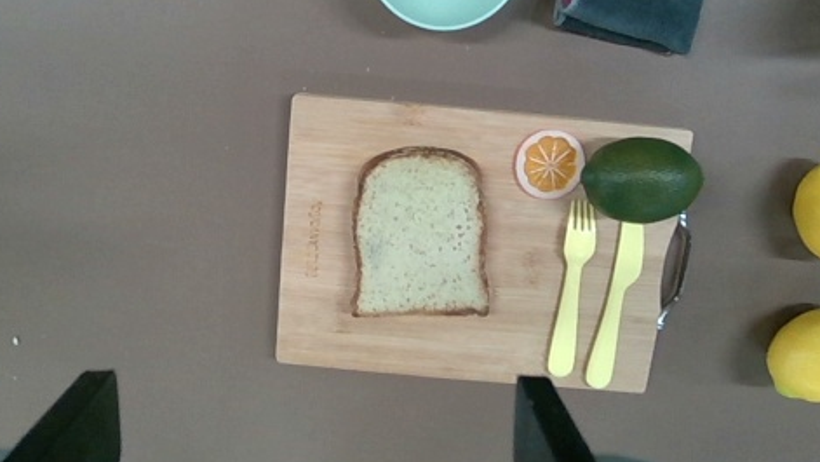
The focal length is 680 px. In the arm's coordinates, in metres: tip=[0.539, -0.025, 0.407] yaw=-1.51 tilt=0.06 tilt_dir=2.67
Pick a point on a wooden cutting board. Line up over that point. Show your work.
Wooden cutting board: pixel (338, 135)
Where the gripper would land: (364, 138)
Error right in the image: about -0.022 m
Error up in the image: about 0.002 m
Image right, in the arm's axes = (cos(yaw), sin(yaw)) = (cos(-1.51), sin(-1.51)) = (0.061, -0.998)
Image up, in the arm's axes = (-sin(yaw), cos(yaw)) = (0.998, 0.061)
Move = error right * image right + error up * image up = -0.022 * (0.061, -0.998) + 0.002 * (0.998, 0.061) = (0.001, 0.022) m
Target = tip + move = (0.539, -0.025) + (0.001, 0.022) = (0.540, -0.003) m
Length of the move = sqrt(0.001^2 + 0.022^2) = 0.022 m
Lined up already (within 0.02 m)? 0.022 >= 0.02, so no
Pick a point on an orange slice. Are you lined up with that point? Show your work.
Orange slice: pixel (551, 156)
Where the gripper would land: (364, 138)
Error right in the image: about 0.152 m
Error up in the image: about -0.016 m
Image right, in the arm's axes = (cos(yaw), sin(yaw)) = (cos(-1.51), sin(-1.51)) = (0.061, -0.998)
Image up, in the arm's axes = (-sin(yaw), cos(yaw)) = (0.998, 0.061)
Move = error right * image right + error up * image up = 0.152 * (0.061, -0.998) + (-0.016) * (0.998, 0.061) = (-0.007, -0.153) m
Target = tip + move = (0.539, -0.025) + (-0.007, -0.153) = (0.532, -0.178) m
Length of the move = sqrt((-0.007)^2 + (-0.153)^2) = 0.153 m
Lined up (within 0.02 m)? 0.153 >= 0.02, so no
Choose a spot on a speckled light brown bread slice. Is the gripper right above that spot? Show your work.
Speckled light brown bread slice: pixel (420, 220)
Where the gripper would land: (364, 138)
Error right in the image: about 0.046 m
Error up in the image: about -0.071 m
Image right, in the arm's axes = (cos(yaw), sin(yaw)) = (cos(-1.51), sin(-1.51)) = (0.061, -0.998)
Image up, in the arm's axes = (-sin(yaw), cos(yaw)) = (0.998, 0.061)
Move = error right * image right + error up * image up = 0.046 * (0.061, -0.998) + (-0.071) * (0.998, 0.061) = (-0.068, -0.050) m
Target = tip + move = (0.539, -0.025) + (-0.068, -0.050) = (0.471, -0.075) m
Length of the move = sqrt((-0.068)^2 + (-0.050)^2) = 0.084 m
Lined up (within 0.02 m)? 0.084 >= 0.02, so no
